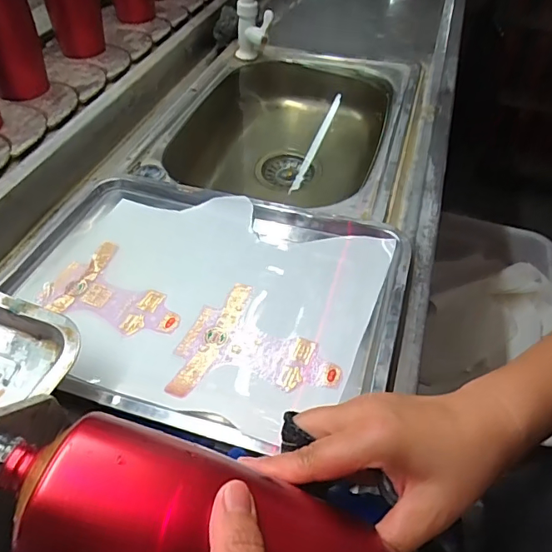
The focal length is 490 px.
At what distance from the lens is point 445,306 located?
100.3 cm

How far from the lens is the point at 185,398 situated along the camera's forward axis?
38.8 centimetres

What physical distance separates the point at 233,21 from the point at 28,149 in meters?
0.54

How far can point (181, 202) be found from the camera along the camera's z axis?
573 millimetres

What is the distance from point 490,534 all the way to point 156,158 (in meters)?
0.56

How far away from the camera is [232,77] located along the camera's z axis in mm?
863

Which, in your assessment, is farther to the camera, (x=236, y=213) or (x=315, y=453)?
(x=236, y=213)

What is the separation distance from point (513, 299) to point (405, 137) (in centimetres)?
51.5

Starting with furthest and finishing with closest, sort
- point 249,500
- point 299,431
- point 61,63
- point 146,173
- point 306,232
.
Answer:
1. point 61,63
2. point 146,173
3. point 306,232
4. point 299,431
5. point 249,500

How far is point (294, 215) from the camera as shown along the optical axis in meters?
0.54

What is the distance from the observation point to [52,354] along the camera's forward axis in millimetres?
367

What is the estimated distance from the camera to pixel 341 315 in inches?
18.16

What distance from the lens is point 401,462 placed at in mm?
262

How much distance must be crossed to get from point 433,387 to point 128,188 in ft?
2.32

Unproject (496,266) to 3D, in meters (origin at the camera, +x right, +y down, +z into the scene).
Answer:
(0.581, -0.026, 1.286)

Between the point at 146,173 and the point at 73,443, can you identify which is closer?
the point at 73,443

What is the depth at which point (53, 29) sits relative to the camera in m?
0.83

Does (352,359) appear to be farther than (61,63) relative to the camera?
No

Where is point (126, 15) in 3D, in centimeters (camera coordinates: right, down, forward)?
(-31.7, -55.1, 102.6)

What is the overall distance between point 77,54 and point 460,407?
866 mm

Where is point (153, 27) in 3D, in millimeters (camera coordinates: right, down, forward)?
(-229, -464, 907)

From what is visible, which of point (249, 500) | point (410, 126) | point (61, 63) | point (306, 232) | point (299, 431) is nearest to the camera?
point (249, 500)
